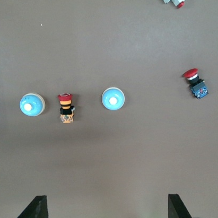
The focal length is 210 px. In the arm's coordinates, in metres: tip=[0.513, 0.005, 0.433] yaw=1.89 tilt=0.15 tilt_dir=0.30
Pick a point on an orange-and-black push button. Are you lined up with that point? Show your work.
Orange-and-black push button: pixel (66, 107)
Going straight down, the gripper lands at: (115, 106)
Error right in the picture ≈ -0.136 m
Error up in the picture ≈ -0.004 m
Picture right, in the arm's axes = (cos(yaw), sin(yaw)) = (cos(1.89), sin(1.89)) = (-0.314, 0.949)
Picture up, in the arm's axes = (-sin(yaw), cos(yaw)) = (-0.949, -0.314)
Move = error right × picture right + error up × picture up = -0.136 × (-0.314, 0.949) + (-0.004) × (-0.949, -0.314) = (0.047, -0.128) m
New position = tip + move = (0.513, 0.005) + (0.047, -0.128) = (0.560, -0.123) m
Distance to move = √(0.047² + (-0.128)²) = 0.136 m
Lined up (within 0.02 m)? 0.136 ≥ 0.02, so no
